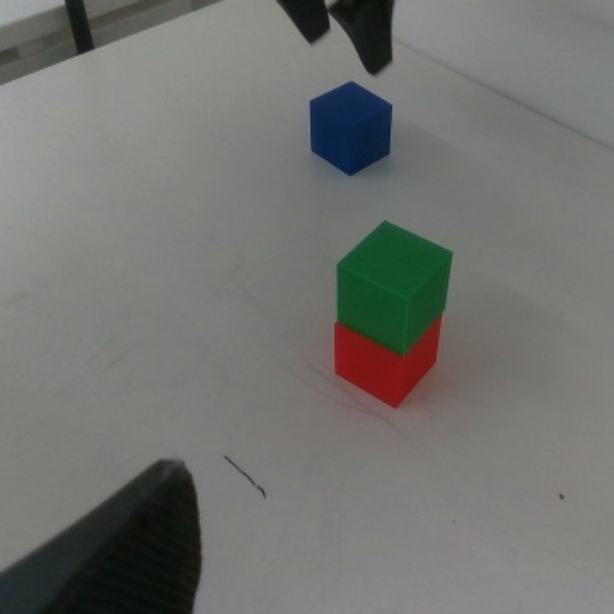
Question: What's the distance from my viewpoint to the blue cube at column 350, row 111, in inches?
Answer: 26.6 inches

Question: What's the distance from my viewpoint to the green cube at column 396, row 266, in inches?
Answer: 17.8 inches

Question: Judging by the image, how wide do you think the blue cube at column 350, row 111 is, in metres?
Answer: 0.070 metres

